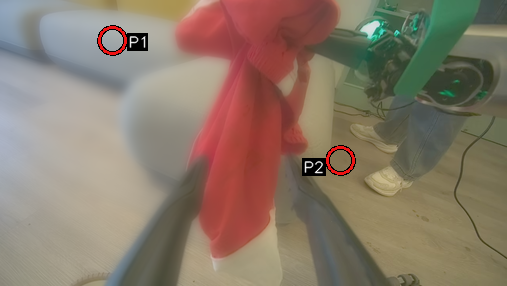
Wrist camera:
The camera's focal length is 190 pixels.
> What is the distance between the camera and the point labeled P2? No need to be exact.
98 centimetres
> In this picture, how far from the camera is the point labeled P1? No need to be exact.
94 centimetres
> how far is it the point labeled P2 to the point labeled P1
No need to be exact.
129 centimetres
